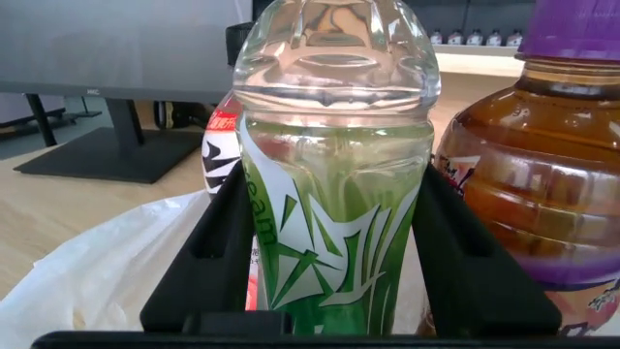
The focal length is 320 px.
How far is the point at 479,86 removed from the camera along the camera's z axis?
0.381m

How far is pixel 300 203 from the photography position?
88 mm

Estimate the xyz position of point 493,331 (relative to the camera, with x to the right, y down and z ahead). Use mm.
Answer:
(37, 32, 64)

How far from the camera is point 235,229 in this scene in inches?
3.46

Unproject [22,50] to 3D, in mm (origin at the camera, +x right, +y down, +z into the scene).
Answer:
(-443, -189, 484)

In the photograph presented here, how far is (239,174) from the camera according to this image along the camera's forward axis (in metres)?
0.108

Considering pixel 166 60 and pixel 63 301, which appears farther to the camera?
pixel 166 60

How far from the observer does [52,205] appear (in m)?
0.388

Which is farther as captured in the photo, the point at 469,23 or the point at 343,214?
the point at 469,23

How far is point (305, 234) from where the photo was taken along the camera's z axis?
0.299 ft

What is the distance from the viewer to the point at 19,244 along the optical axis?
1.037 feet

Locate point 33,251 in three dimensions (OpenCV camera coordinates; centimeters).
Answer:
(-27.1, 7.6, 30.7)

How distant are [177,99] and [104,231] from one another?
0.293 m

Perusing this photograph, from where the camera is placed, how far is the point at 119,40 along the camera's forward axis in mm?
449

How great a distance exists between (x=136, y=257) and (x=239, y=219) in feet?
0.518

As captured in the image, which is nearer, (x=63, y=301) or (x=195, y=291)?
(x=195, y=291)

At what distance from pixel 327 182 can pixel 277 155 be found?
0.015m

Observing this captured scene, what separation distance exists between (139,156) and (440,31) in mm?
1767

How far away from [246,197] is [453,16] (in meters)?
1.979

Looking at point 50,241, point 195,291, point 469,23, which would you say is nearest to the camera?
point 195,291

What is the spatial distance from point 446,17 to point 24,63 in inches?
71.98

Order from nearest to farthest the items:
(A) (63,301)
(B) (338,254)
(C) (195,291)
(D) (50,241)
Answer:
(C) (195,291), (B) (338,254), (A) (63,301), (D) (50,241)

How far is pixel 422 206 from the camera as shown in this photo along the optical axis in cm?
10.4
